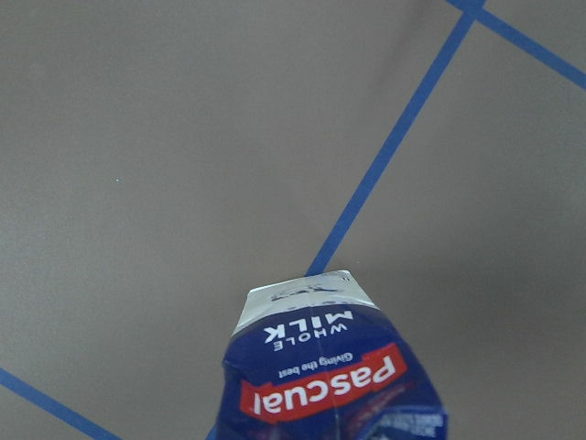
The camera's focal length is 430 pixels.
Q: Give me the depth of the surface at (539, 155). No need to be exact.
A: roughly 30 centimeters
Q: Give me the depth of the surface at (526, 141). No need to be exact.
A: roughly 30 centimeters
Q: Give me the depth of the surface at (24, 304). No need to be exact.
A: roughly 30 centimeters
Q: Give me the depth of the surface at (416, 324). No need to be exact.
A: roughly 31 centimeters
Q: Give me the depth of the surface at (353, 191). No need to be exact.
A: roughly 30 centimeters
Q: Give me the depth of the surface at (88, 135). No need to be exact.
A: roughly 29 centimeters
